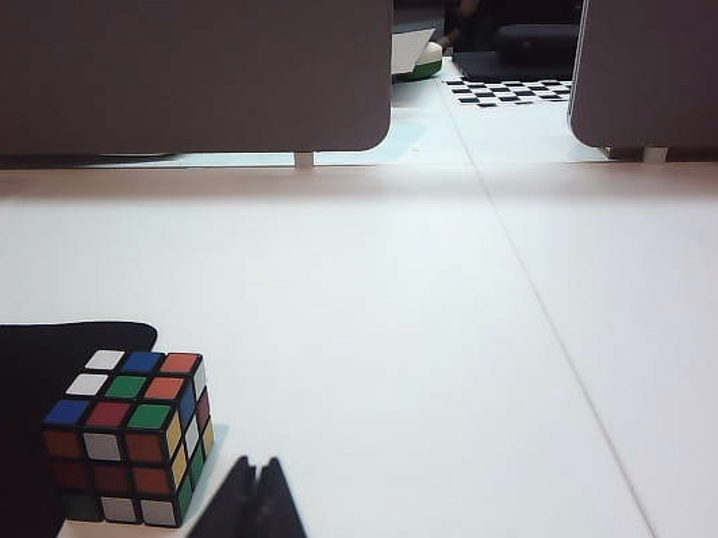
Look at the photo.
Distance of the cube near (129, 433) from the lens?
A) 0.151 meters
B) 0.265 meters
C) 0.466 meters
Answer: B
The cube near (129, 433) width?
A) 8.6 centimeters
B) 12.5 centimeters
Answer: A
